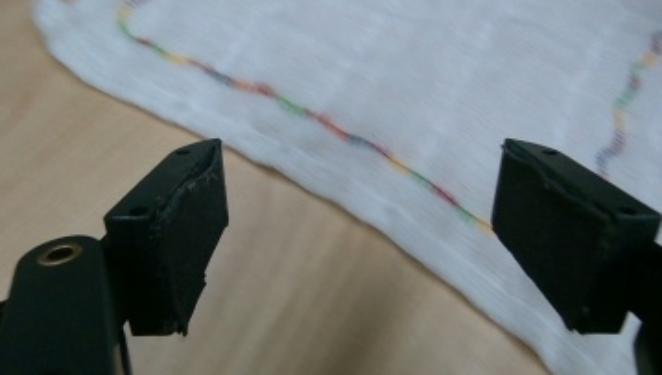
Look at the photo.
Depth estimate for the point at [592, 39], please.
8.1in
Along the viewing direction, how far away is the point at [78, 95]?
6.7in
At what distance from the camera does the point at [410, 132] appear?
6.8in
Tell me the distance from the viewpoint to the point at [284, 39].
7.6in
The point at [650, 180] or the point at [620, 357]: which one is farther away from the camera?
the point at [650, 180]
